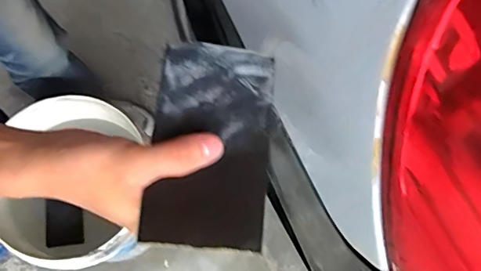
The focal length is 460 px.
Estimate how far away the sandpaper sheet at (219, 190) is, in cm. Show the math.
Edges: (219, 45), (198, 247)
Actual size ≈ 13.2 cm
Size in the image = √((219 − 198)² + (247 − 45)²) = 203 px
Distance = focal length × actual size ÷ size in the image = 460 × 13.2 ÷ 203 = 29.9 cm
